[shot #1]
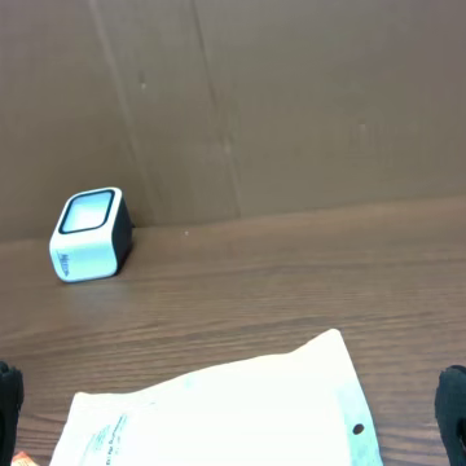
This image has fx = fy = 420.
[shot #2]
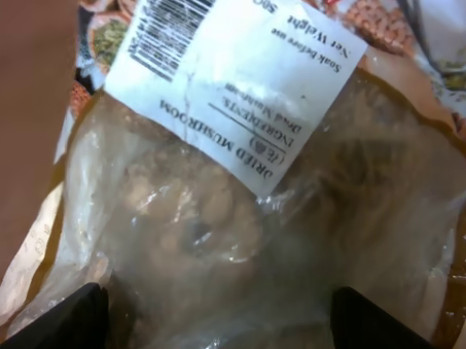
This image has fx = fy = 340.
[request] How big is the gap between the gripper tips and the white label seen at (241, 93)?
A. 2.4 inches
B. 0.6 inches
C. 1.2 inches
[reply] A.
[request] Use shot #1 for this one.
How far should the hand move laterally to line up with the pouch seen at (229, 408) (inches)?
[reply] 0.2 inches left
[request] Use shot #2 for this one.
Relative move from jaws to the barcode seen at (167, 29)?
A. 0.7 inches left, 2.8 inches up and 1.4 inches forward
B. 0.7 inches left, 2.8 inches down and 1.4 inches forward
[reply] A.
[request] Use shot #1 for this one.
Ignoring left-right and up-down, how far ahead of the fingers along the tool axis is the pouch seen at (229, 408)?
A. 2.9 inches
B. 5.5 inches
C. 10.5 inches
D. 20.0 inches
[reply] B.
